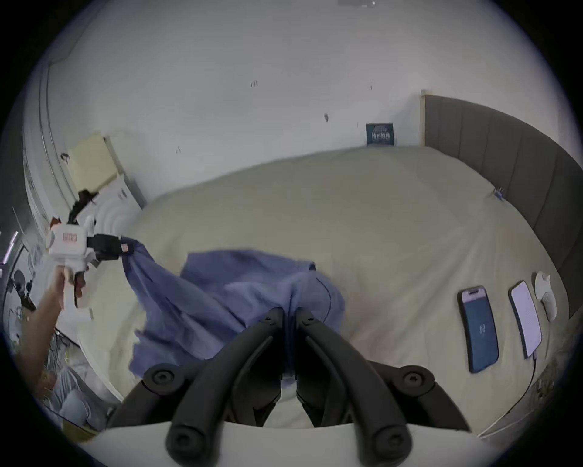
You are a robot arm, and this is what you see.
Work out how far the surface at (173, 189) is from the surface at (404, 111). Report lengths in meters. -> 1.695 meters.
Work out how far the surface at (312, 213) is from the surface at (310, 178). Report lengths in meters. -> 0.231 meters.
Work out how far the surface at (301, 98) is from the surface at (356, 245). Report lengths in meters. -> 0.844 meters.
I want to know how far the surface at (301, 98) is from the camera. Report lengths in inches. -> 28.8 inches.
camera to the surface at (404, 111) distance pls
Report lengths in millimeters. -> 693 millimeters.
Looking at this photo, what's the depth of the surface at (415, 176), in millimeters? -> 473 millimeters.
